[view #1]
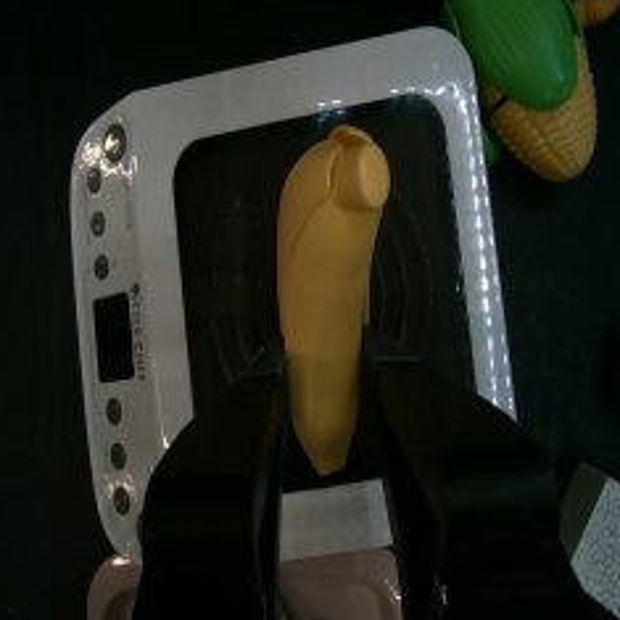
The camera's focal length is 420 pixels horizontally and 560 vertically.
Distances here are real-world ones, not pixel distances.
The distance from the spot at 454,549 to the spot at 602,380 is 5.7 inches.
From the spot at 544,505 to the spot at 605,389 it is 5.3 inches.
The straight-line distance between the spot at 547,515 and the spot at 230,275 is 5.3 inches.
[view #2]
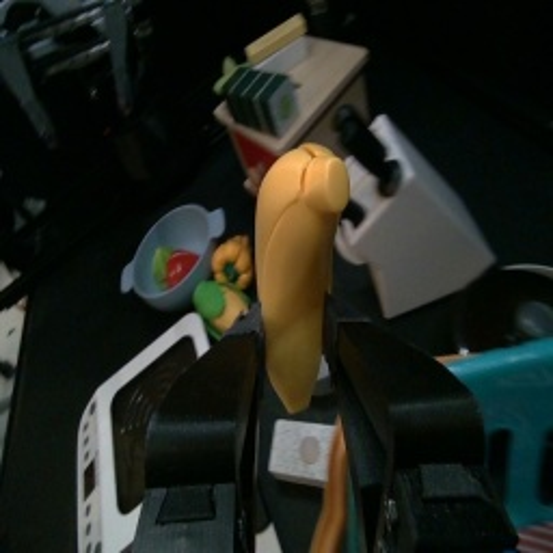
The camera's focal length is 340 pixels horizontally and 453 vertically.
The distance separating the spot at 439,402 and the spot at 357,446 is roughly 1.6 inches.
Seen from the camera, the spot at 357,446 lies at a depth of 4.3 inches.
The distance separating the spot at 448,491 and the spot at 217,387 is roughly 2.1 inches.
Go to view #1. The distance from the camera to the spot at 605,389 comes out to 6.9 inches.
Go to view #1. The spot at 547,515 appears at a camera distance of 2.8 inches.
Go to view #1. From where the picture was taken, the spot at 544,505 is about 2.8 inches away.
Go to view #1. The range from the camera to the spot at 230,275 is 6.9 inches.
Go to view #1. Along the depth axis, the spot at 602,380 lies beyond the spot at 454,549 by 4.1 inches.
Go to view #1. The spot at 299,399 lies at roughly 5.2 inches from the camera.
